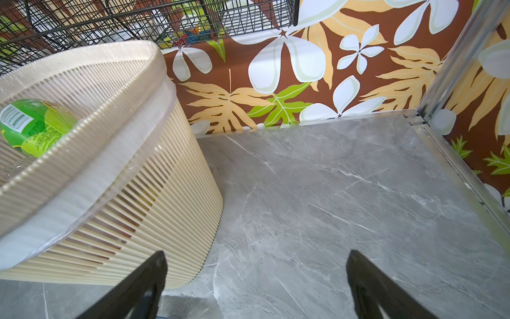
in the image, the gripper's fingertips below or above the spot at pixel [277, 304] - above
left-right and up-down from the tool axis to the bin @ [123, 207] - left: 119 mm, down: 25 mm
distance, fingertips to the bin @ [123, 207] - 139 mm
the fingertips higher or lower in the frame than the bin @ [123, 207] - lower
